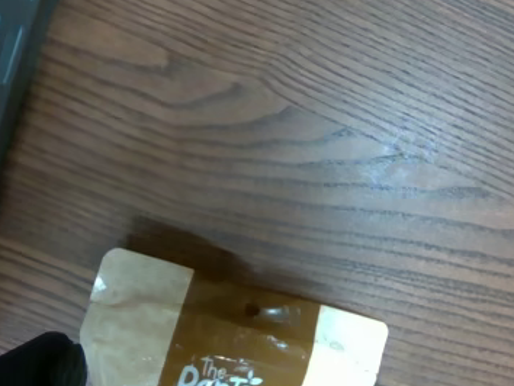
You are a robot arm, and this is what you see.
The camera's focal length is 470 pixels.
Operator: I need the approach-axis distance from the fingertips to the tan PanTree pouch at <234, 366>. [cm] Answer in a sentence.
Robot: Looking down the gripper's axis, the fingertips are behind the tan PanTree pouch at <234, 366> by 9.6 cm.
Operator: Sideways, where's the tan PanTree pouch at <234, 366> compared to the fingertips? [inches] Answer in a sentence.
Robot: With respect to the gripper tips, the lateral displacement of the tan PanTree pouch at <234, 366> is 1.3 in to the left.
